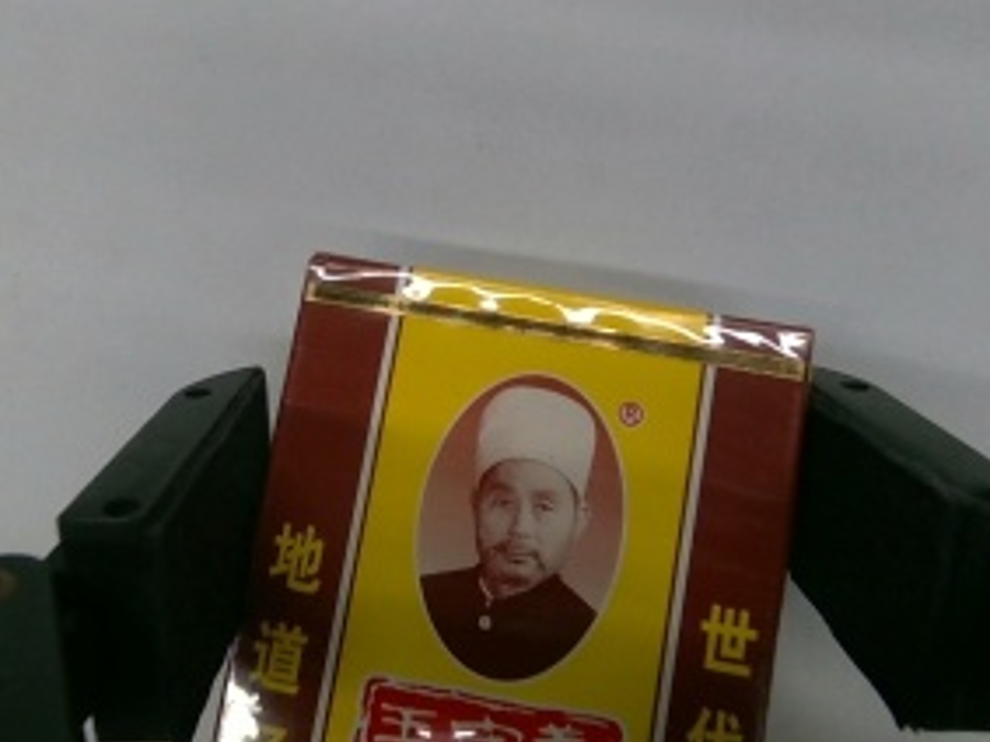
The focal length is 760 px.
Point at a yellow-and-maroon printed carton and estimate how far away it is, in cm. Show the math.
Position in the image: (522, 544)
Opposite edges: (264, 514), (783, 590)
Size in the image = √((783 - 264)² + (590 - 514)²) = 525 px
True size ≈ 5.5 cm
Distance from the camera = focal length × true size / size in the image = 760 × 5.5 / 525 = 8.0 cm
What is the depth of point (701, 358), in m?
0.08
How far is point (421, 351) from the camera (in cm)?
8.2
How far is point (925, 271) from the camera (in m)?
0.11
